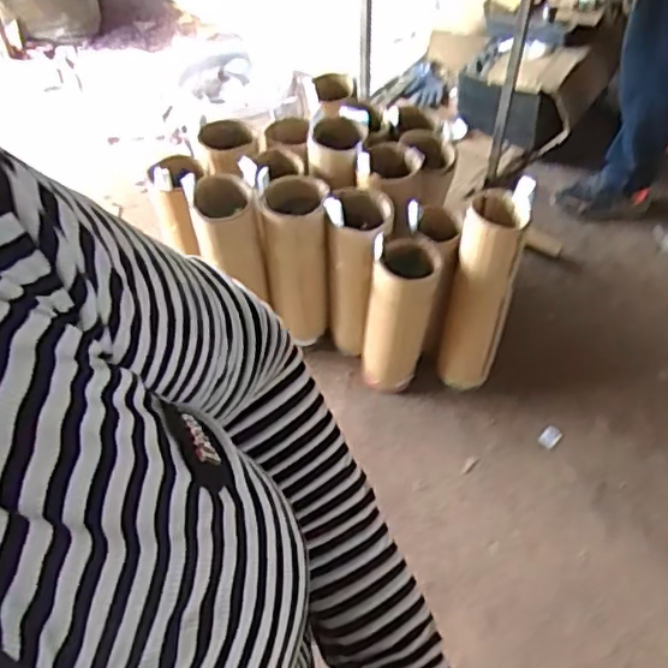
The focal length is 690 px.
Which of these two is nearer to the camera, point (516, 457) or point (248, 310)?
point (248, 310)

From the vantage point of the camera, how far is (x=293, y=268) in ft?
4.904

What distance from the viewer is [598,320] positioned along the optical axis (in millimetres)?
1745

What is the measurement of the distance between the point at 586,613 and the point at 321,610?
1.115m

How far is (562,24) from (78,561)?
6.893 ft

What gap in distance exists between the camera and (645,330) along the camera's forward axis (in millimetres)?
1712

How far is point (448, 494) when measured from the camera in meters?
1.484

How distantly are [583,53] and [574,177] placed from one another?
37.1cm

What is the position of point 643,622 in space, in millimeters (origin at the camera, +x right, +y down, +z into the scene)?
(629, 589, 1315)

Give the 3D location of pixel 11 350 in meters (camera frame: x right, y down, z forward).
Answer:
(-0.100, 0.006, 0.236)

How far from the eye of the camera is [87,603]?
227 mm

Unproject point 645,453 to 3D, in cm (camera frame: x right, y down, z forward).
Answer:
(73.3, 28.1, 153.2)

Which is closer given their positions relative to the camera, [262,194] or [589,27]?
[262,194]

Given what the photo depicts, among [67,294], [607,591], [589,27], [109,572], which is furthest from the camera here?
[589,27]

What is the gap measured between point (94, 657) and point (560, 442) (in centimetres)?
146.4

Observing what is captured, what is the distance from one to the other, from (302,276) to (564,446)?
2.336 feet

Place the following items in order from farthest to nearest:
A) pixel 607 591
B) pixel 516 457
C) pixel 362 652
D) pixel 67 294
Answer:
pixel 516 457 > pixel 607 591 > pixel 362 652 > pixel 67 294

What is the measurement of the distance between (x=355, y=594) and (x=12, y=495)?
253mm

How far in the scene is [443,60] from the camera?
2227 mm

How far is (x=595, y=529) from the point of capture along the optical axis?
4.700 ft

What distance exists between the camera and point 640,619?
131.8 centimetres

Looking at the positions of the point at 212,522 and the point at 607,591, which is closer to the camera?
the point at 212,522

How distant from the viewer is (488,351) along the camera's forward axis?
1.483 m
